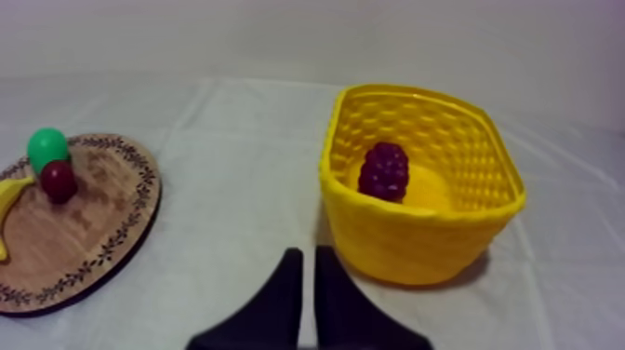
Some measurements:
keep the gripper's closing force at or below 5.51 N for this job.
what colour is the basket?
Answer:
the basket is bright yellow.
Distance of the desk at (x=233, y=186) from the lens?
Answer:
About 16.6 inches from the camera.
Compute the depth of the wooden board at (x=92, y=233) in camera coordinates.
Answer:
That's 13.0 inches.
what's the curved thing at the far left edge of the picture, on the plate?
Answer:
it's a banana, partly cut off by the edge of the picture.
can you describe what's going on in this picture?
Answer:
a dark gripper is pointing into the scene over a surface covered with a pale cloth. there's a basket on the right with a dark purple bumpy bunch inside. on the left is a round wooden plate with a patterned rim and a few fruit-like items on it.
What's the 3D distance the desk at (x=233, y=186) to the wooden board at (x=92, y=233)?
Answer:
Approximately 6.9 inches.
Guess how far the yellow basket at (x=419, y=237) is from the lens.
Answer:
Looks like 10.5 inches.
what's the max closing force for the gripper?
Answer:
5.51 N
